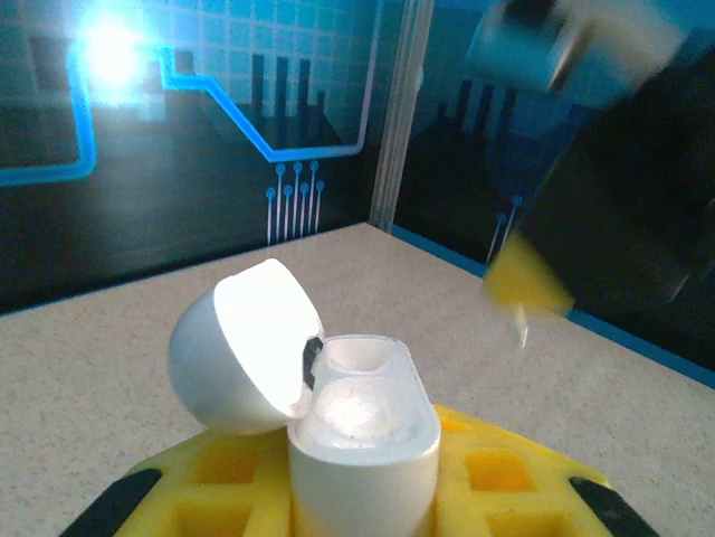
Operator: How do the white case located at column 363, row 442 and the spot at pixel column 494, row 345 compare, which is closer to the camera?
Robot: The white case located at column 363, row 442.
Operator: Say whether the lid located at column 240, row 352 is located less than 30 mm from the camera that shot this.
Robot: No.
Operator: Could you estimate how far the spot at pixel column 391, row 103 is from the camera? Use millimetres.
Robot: Approx. 835 mm.
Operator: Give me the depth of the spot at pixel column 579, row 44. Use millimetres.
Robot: Approx. 156 mm.
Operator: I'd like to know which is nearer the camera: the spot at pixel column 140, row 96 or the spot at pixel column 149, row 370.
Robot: The spot at pixel column 149, row 370.
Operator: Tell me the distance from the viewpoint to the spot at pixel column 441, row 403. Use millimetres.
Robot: Approx. 461 mm.
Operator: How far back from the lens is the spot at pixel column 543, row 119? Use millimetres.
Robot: Approx. 679 mm.
